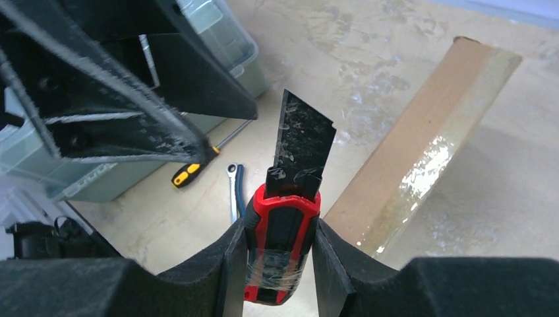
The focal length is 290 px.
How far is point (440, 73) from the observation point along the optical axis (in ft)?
0.931

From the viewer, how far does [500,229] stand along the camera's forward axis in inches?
15.04

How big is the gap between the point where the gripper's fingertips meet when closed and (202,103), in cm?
8.9

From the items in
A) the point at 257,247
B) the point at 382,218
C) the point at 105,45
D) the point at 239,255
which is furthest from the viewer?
the point at 382,218

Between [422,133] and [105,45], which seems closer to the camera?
[105,45]

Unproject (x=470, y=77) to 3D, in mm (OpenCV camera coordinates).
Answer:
(179, -82, 274)

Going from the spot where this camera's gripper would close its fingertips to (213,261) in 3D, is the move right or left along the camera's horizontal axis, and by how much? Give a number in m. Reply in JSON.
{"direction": "left", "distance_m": 0.018}

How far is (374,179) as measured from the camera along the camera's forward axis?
0.266 metres

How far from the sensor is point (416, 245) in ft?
1.320

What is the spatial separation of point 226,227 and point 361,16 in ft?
1.555

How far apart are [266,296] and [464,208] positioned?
1.215 ft

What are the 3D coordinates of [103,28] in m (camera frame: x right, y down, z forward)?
(-0.101, -0.075, 0.158)

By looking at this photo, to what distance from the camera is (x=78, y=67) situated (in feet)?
0.394

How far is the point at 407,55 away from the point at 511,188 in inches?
10.62

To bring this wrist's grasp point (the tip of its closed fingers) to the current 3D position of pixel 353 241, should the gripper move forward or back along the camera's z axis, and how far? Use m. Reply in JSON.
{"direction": "forward", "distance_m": 0.103}

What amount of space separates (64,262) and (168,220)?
20.63 inches

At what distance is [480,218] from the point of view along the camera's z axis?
0.392 m

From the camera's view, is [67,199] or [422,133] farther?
[67,199]

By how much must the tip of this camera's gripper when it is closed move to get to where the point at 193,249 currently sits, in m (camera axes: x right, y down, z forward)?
(-0.154, 0.121, 0.338)

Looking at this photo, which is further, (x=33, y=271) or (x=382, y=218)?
(x=382, y=218)

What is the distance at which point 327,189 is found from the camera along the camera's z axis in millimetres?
461

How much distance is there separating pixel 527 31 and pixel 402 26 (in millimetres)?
194

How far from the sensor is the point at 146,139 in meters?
0.139

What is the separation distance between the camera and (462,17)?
0.502 meters

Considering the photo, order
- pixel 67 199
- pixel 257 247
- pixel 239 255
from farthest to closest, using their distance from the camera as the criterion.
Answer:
pixel 67 199 > pixel 257 247 > pixel 239 255

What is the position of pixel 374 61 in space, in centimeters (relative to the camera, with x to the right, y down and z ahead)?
(16.2, -18.4, 51.7)

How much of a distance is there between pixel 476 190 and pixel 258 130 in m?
0.361
